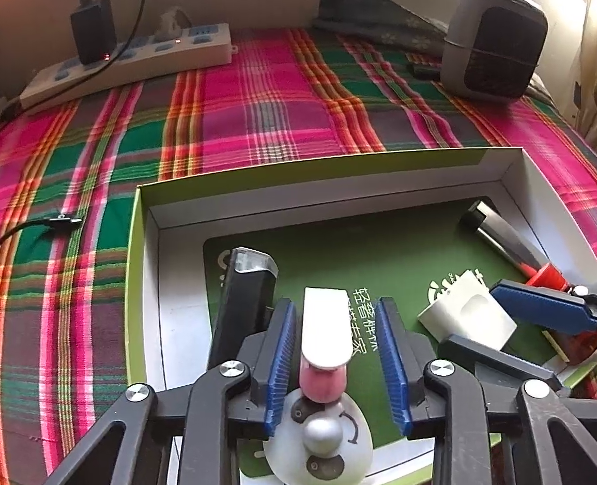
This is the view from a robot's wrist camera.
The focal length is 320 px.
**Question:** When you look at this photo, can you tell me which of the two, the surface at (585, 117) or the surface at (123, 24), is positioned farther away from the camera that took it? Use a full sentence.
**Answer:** Measured from the camera, the farther of the surface at (585, 117) and the surface at (123, 24) is the surface at (585, 117).

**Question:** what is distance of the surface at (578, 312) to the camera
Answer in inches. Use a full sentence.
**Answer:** Relative to the camera, the surface at (578, 312) sits at a depth of 3.8 inches.

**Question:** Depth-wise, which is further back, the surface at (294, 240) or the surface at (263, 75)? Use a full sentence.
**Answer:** For the surface at (294, 240) versus the surface at (263, 75), the deeper object is the surface at (263, 75).

